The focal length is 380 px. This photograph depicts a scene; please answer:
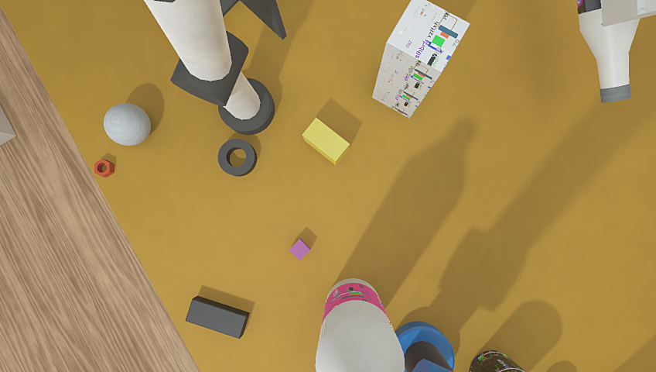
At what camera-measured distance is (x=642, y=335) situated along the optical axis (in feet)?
1.925

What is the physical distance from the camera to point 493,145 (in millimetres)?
616

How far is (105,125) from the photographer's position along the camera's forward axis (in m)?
0.581

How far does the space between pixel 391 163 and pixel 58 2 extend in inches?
25.20

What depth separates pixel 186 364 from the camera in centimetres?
138.7

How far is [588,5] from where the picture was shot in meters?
0.410

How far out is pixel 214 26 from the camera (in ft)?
0.973

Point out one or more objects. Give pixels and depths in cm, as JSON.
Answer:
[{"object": "bottle", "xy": [609, 53], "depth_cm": 45.5}, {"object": "nut", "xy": [100, 166], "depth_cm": 63.1}, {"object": "ball", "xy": [127, 124], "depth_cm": 57.7}]

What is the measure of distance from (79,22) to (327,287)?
2.036 ft

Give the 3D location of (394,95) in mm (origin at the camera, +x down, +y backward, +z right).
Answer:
(-134, -565, 99)

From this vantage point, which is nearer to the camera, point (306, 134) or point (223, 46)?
point (223, 46)

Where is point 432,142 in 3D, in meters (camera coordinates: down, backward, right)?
(-0.071, -0.620, 0.171)

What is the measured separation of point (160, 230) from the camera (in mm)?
626

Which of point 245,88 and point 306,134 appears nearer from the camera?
point 245,88

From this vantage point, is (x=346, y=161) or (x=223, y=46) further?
(x=346, y=161)

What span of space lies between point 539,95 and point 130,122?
64.9 centimetres

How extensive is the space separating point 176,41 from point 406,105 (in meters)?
0.361

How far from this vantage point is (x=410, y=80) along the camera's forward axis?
19.09 inches
